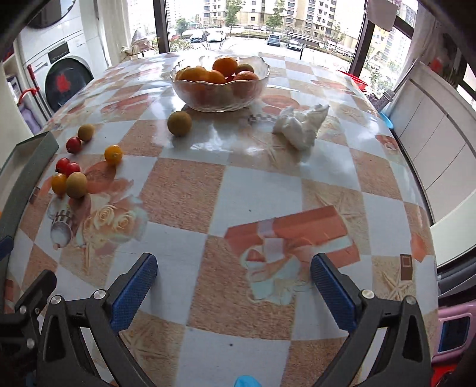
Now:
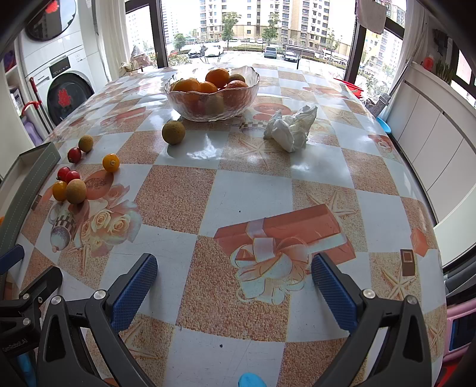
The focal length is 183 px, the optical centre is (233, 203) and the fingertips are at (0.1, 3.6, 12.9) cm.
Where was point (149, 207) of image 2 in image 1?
[155, 203]
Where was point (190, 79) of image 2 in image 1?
[198, 67]
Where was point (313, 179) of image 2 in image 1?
[322, 179]
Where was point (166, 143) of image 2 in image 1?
[172, 134]
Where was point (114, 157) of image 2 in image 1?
[117, 148]
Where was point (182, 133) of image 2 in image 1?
[189, 125]
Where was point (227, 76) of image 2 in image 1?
[235, 65]
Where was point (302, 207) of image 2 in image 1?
[311, 207]
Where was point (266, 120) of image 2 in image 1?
[275, 114]
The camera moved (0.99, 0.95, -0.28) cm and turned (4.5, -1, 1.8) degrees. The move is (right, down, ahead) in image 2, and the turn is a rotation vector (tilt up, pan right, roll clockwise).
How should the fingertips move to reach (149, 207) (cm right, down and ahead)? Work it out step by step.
Match in image 1: (155, 203)
Lens distortion: small
With the camera's turn undone = (155, 203) rotated by (-4.5, 1, -1.8) degrees = (159, 220)
Parallax in y = 220 - 207 = 13 px
Pixels from centre = 220 - 203 = 17 px
Depth = (focal length * move down - pixels from centre * move ahead) / parallax = (183 * 0.95 - 17 * (-0.28)) / 13 = (173.85 - (-4.76)) / 13 = 178.61 / 13 = 13.7 cm
Right of the camera ≈ -6.8 cm
Down from the camera ≈ 0.3 cm
From the fingertips = (right, down, depth) - fingertips = (-6.8, 0.3, 13.7) - (0.1, 3.6, 12.9) = (-6.9, -3.3, 0.8) cm
Between the fingers? no
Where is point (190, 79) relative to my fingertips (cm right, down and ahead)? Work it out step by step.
Match in image 1: (198, 67)
Lens distortion: too large to triangulate
Depth ≈ 17.7 cm
Right of the camera ≈ -5.1 cm
Down from the camera ≈ -14.8 cm
From the fingertips = (right, down, depth) - fingertips = (-5.1, -14.8, 17.7) - (0.1, 3.6, 12.9) = (-5.2, -18.4, 4.8) cm
Between the fingers? no
